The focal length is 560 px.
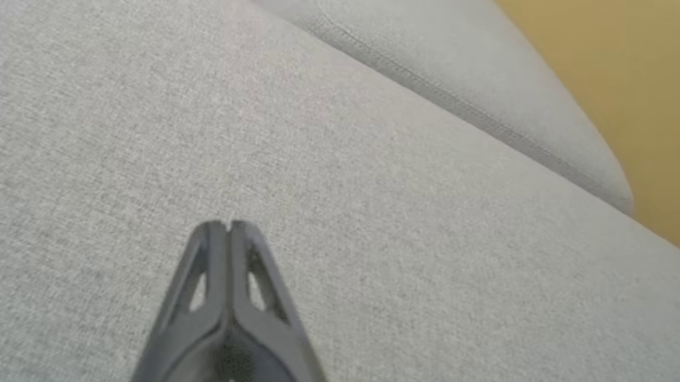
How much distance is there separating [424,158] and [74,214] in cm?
23.0

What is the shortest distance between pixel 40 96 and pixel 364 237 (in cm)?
15.0

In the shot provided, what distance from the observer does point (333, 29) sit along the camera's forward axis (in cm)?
65.6

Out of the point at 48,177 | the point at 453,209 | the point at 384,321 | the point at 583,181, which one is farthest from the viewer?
the point at 583,181

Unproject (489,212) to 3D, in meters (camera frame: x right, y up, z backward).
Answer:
(0.085, -0.012, -0.349)

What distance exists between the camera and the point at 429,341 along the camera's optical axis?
0.235 m

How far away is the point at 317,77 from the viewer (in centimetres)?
36.2

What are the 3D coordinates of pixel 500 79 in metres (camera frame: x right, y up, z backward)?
(0.205, 0.146, -0.785)

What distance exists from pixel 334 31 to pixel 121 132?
478mm

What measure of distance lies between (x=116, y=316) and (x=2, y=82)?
0.346 feet

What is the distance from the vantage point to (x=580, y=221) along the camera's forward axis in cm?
43.5

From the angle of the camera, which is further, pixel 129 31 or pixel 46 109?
pixel 129 31

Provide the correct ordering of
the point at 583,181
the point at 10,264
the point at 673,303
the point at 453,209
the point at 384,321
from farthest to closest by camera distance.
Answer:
the point at 583,181 → the point at 673,303 → the point at 453,209 → the point at 384,321 → the point at 10,264

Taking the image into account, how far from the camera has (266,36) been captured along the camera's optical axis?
14.78 inches

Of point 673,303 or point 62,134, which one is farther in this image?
point 673,303

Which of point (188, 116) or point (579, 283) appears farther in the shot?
point (579, 283)

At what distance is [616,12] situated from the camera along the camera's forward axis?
1.181m

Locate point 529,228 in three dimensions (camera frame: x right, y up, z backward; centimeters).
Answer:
(11.2, -2.3, -36.7)

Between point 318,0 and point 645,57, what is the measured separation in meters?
0.648

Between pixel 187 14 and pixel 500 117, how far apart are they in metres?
0.495

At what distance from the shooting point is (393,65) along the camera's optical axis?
674 mm

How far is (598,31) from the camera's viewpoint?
119.3cm

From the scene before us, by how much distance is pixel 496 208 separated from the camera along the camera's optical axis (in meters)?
0.360
